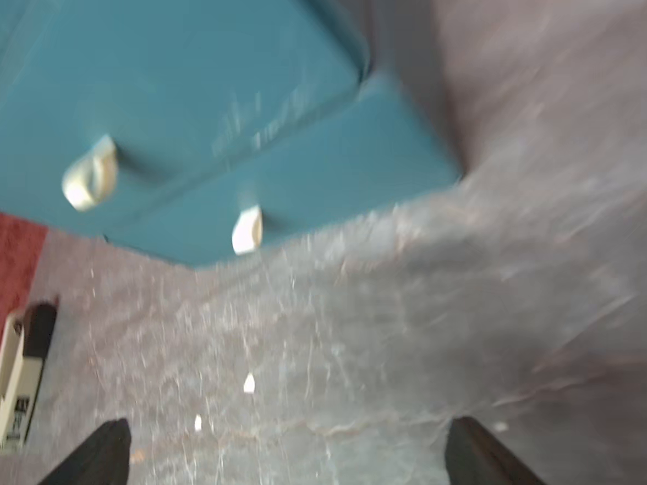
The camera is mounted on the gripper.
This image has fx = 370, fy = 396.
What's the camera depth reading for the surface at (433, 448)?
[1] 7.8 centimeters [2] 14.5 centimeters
[2] 14.5 centimeters
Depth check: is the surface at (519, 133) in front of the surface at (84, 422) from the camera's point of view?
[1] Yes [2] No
[1] Yes
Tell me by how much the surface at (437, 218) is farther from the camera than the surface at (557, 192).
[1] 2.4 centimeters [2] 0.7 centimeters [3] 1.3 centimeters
[1] 2.4 centimeters
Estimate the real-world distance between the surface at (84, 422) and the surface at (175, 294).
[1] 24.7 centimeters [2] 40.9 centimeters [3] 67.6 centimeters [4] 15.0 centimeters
[4] 15.0 centimeters
